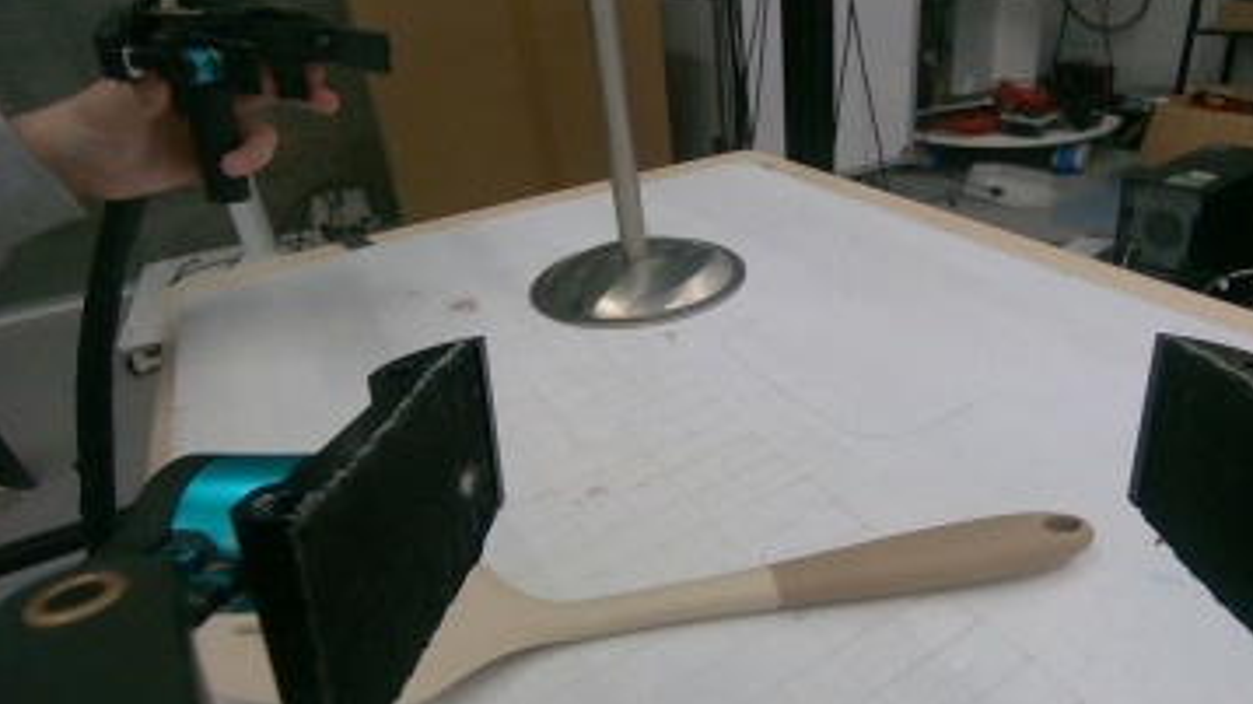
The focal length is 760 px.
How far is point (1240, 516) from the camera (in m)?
0.07
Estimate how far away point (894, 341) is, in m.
0.43
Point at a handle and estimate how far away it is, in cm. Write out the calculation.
Position in the image: (988, 548)
Endpoints: (778, 588), (1091, 531)
Apparent span = sqrt((1091 - 778)^2 + (588 - 531)^2) = 318 px
Real span ≈ 11.2 cm
Distance = focal length * real span / apparent span = 760 * 11.2 / 318 = 26.8 cm
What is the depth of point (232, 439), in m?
0.39
